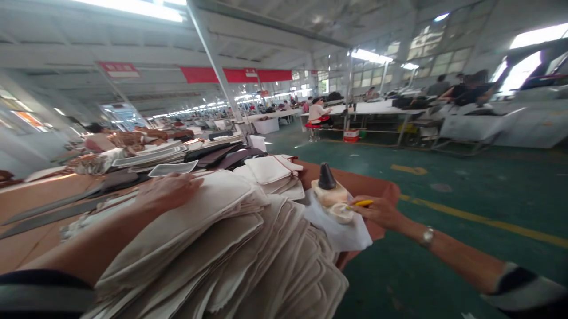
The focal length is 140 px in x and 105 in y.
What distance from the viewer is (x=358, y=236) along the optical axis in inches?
16.51

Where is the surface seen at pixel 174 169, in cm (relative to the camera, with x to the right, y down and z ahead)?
(-90.0, 8.6, 113.5)

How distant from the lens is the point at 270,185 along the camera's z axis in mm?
635

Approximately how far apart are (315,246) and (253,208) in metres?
0.200

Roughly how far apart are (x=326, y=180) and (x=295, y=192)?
0.177m

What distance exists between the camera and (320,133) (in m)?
4.009

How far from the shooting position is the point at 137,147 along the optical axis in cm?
146.8

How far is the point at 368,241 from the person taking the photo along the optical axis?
0.381m

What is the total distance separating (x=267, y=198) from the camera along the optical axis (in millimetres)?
414

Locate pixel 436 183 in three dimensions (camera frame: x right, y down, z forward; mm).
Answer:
(1735, 335, 1596)

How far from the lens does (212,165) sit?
1.071 m

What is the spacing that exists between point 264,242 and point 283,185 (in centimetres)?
34.5

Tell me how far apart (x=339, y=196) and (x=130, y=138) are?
2.102m

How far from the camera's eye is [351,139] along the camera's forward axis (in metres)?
3.267

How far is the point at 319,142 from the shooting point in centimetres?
384.7

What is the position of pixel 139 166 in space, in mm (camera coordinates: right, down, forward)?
(-1263, 59, 1206)
